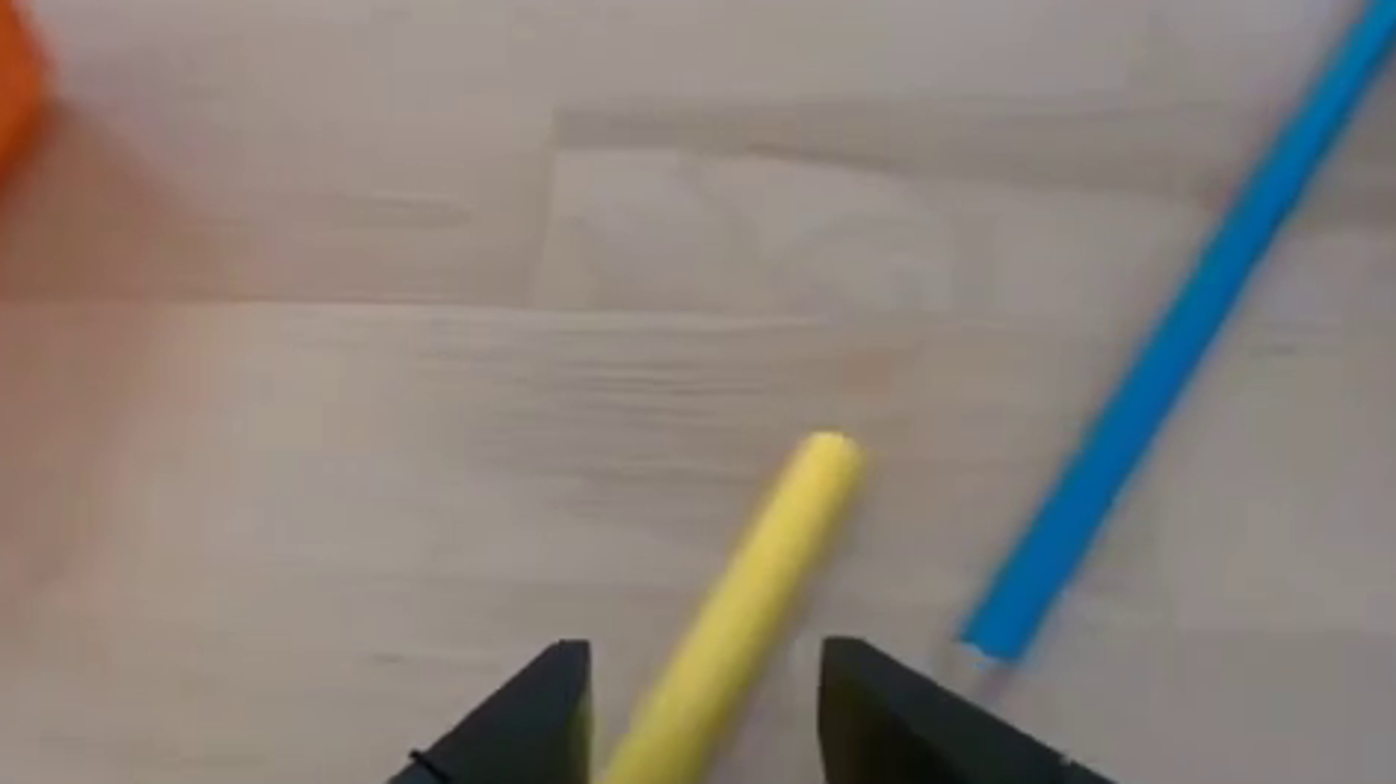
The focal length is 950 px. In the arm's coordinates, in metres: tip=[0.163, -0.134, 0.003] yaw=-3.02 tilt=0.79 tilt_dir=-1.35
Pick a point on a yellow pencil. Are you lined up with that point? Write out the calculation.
Yellow pencil: pixel (717, 655)
Spot straight below the gripper: (706, 709)
Gap right in the image ~ 0.002 m
Gap up in the image ~ 0.008 m
Image right, in the arm's axes = (cos(yaw), sin(yaw)) = (cos(-3.02), sin(-3.02)) = (-0.993, -0.121)
Image up, in the arm's axes = (-sin(yaw), cos(yaw)) = (0.121, -0.993)
Move = gap right * image right + gap up * image up = 0.002 * (-0.993, -0.121) + 0.008 * (0.121, -0.993) = (-0.001, -0.008) m
Target = tip + move = (0.163, -0.134) + (-0.001, -0.008) = (0.162, -0.142) m
Length of the move = sqrt((-0.001)**2 + (-0.008)**2) = 0.008 m
Lined up (within 0.02 m)? 0.008 < 0.02, so yes
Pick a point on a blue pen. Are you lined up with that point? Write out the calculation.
Blue pen: pixel (1199, 312)
Spot straight below the gripper: (706, 709)
Gap right in the image ~ 0.079 m
Gap up in the image ~ 0.061 m
Image right, in the arm's axes = (cos(yaw), sin(yaw)) = (cos(-3.02), sin(-3.02)) = (-0.993, -0.121)
Image up, in the arm's axes = (-sin(yaw), cos(yaw)) = (0.121, -0.993)
Move = gap right * image right + gap up * image up = 0.079 * (-0.993, -0.121) + 0.061 * (0.121, -0.993) = (-0.071, -0.070) m
Target = tip + move = (0.163, -0.134) + (-0.071, -0.070) = (0.092, -0.204) m
Length of the move = sqrt((-0.071)**2 + (-0.070)**2) = 0.100 m
Lined up (within 0.02 m)? 0.100 >= 0.02, so no
